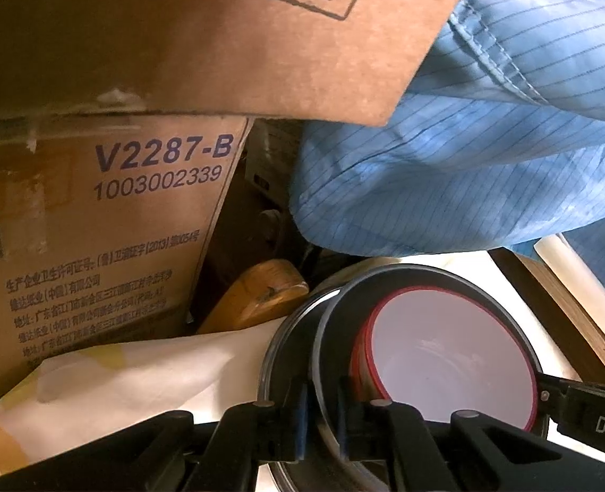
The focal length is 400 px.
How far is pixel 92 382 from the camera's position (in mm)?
136

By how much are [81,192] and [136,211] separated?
2.4 centimetres

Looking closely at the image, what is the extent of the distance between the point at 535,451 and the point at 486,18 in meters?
0.108

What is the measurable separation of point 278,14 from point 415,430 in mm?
90

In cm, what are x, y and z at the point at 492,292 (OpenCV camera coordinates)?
(13.9, 3.1, 26.8)

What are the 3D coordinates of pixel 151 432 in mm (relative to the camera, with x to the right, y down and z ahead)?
(-36, 43, 82)

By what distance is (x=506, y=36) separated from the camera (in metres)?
0.086

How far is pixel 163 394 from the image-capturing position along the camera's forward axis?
0.150 metres

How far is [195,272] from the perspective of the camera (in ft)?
0.604

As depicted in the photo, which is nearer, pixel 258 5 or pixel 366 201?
pixel 258 5

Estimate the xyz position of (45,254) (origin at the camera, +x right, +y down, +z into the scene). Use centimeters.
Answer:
(-8.4, 0.0, 11.1)

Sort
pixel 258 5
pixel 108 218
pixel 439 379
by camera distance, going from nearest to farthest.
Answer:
pixel 258 5 < pixel 108 218 < pixel 439 379

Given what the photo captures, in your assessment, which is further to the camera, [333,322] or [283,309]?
[283,309]

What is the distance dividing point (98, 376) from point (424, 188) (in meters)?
0.170

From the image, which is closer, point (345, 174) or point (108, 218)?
point (108, 218)

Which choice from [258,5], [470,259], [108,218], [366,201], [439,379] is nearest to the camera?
[258,5]

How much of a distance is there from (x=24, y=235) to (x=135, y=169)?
4.2 cm

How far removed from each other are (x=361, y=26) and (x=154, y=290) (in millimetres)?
140

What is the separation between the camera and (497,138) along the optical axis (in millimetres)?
138

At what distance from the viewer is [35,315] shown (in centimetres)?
12.3

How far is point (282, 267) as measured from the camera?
19.2 cm

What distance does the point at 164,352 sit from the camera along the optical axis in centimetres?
16.0

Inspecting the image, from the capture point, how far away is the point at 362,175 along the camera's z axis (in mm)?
166
